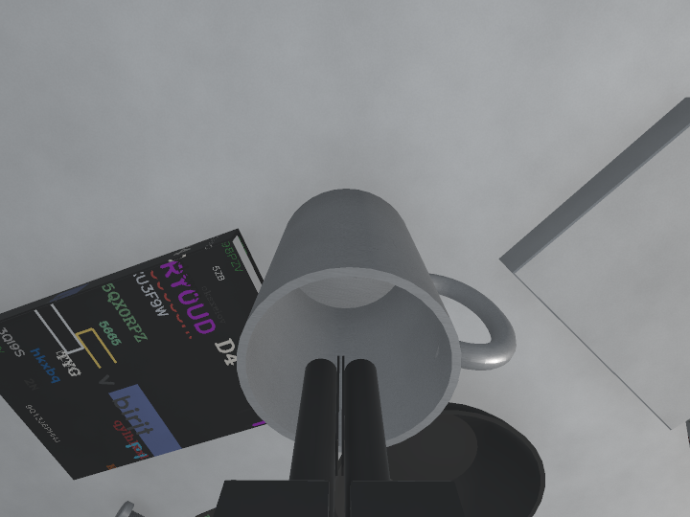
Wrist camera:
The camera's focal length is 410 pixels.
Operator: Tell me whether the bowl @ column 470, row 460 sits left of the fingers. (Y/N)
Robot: N
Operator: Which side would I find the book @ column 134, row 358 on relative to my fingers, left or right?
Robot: left
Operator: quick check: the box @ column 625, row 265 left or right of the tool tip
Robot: right
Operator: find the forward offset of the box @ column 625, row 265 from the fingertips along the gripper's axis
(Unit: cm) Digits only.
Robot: 8.9
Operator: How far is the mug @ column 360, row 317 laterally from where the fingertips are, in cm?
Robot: right by 1.1
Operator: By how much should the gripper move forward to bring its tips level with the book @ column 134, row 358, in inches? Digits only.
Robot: 3.7
